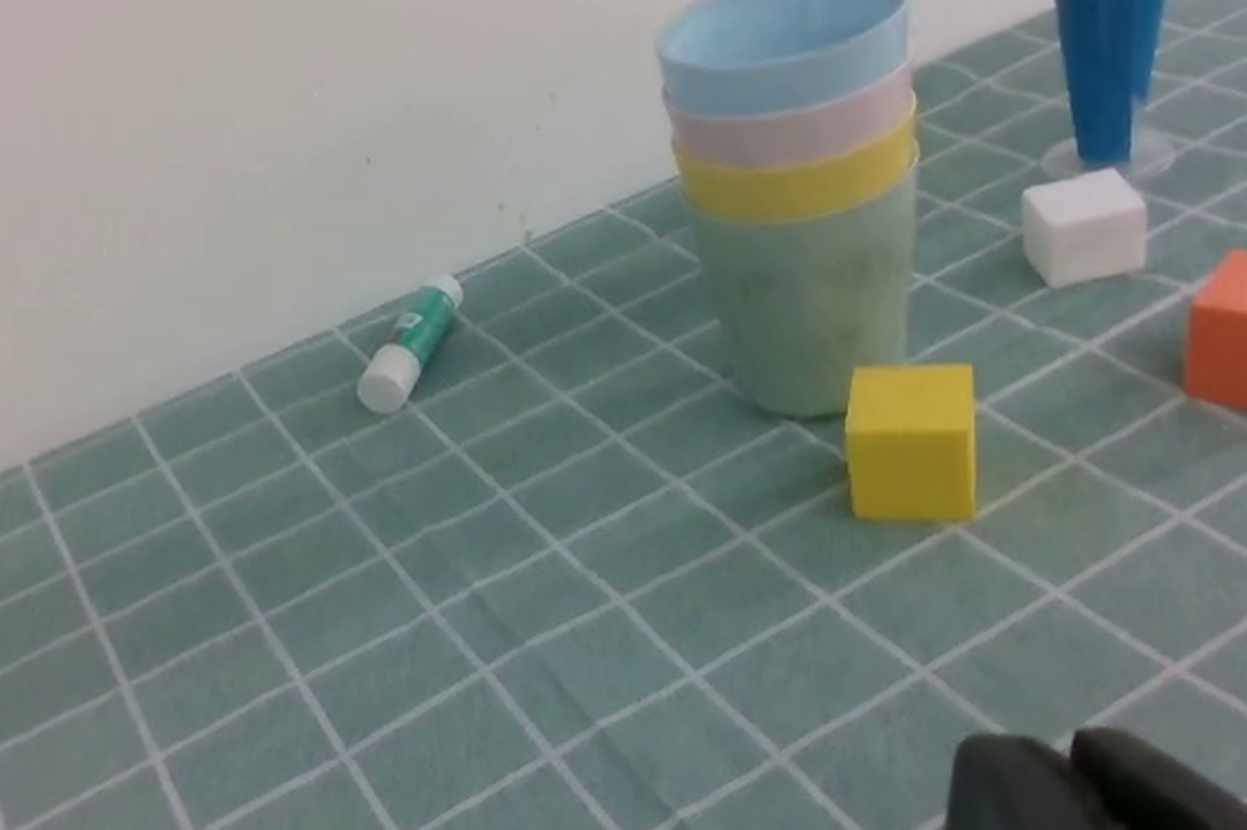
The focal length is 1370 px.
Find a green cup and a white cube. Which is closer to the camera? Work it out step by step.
Green cup: pixel (808, 292), depth: about 43.8 cm
White cube: pixel (1083, 224), depth: about 50.3 cm
Comparison: 43.8 < 50.3
Closer: green cup
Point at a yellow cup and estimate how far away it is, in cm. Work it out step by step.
Pixel: (758, 195)
Endpoints: (687, 195), (914, 148)
Span in pixels = sqrt((914 - 687)^2 + (195 - 148)^2) = 232 px
Physical span: about 7.3 cm
Distance = focal length * physical span / span in pixels = 1370 * 7.3 / 232 = 43.1 cm
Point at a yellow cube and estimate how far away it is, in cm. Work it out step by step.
Pixel: (914, 413)
Endpoints: (911, 366), (911, 519)
Span in pixels = 519 - 366 = 153 px
Physical span: about 4.8 cm
Distance = focal length * physical span / span in pixels = 1370 * 4.8 / 153 = 43.0 cm
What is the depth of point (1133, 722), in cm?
34.8
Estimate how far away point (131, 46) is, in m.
0.540
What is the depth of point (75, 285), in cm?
57.1
